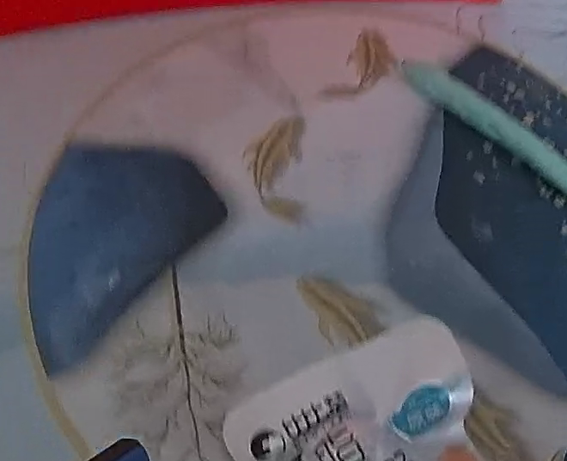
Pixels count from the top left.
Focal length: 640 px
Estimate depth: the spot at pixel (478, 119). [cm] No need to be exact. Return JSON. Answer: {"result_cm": 25}
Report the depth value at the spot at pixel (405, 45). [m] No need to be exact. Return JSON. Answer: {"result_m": 0.28}
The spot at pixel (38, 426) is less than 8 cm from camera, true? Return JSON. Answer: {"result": false}
